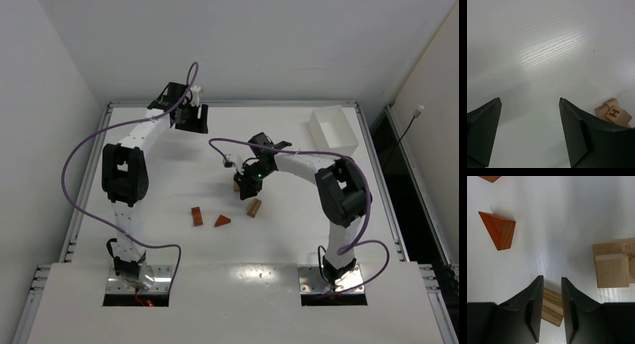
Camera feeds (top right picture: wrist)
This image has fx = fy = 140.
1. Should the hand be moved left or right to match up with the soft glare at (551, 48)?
right
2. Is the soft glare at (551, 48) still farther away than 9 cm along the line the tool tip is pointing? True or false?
true
